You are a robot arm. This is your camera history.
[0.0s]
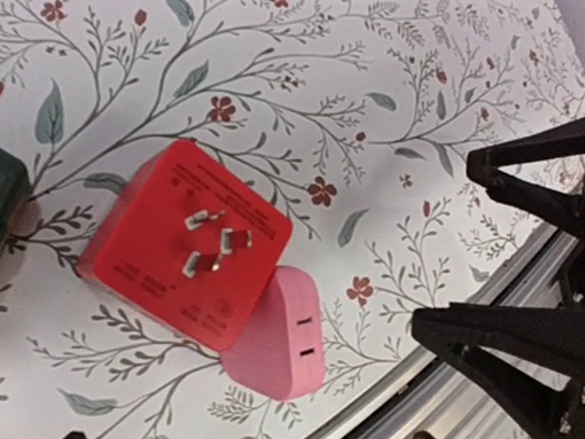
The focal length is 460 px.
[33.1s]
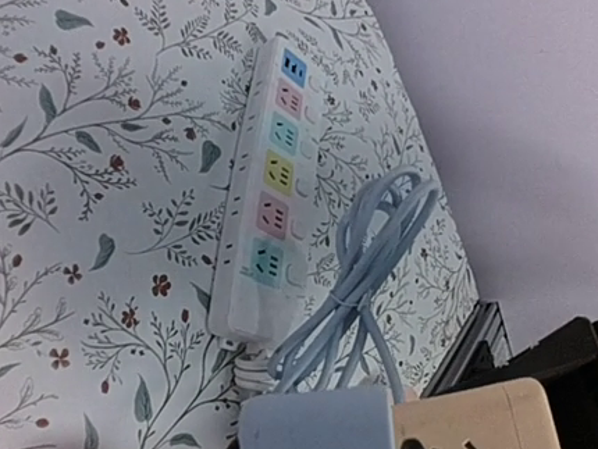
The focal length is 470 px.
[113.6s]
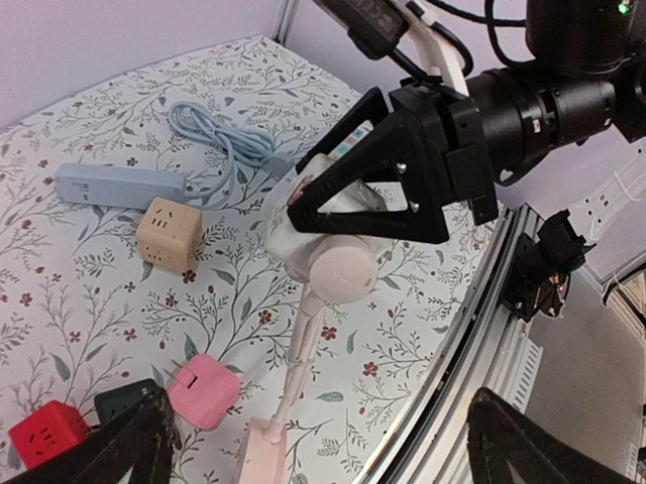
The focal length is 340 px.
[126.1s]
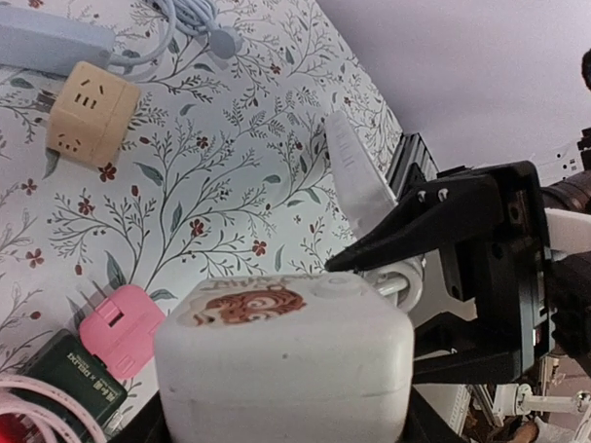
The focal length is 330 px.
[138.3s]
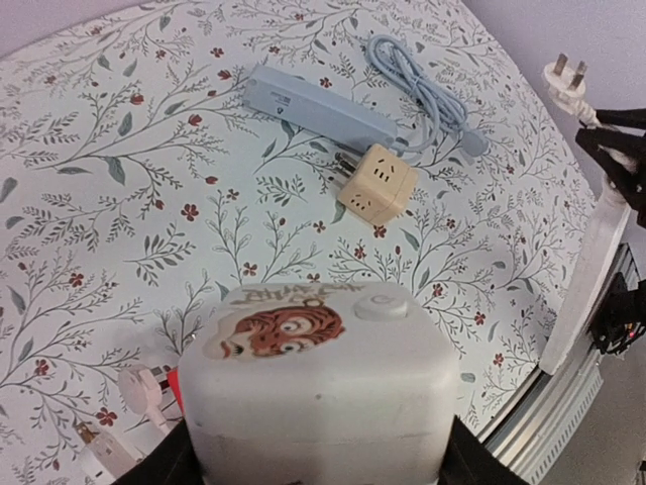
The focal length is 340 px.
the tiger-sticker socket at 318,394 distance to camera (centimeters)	5.7
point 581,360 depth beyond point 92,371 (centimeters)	18.7
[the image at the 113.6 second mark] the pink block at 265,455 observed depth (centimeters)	21.1
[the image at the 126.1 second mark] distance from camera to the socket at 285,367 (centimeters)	5.9
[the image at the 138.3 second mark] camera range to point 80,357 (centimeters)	24.3
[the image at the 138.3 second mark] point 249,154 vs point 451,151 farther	point 451,151
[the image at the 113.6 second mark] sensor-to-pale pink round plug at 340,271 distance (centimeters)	17.6
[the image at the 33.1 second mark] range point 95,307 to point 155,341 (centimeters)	5.0
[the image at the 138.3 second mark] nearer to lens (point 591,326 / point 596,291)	point 596,291
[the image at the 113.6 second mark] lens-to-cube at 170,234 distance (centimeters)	32.2
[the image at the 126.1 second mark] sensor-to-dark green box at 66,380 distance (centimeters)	14.6
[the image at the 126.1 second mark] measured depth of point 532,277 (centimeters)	12.5
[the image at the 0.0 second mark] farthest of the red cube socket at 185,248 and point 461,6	point 461,6
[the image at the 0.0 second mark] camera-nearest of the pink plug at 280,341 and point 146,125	pink plug at 280,341
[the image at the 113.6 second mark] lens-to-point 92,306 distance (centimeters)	30.7
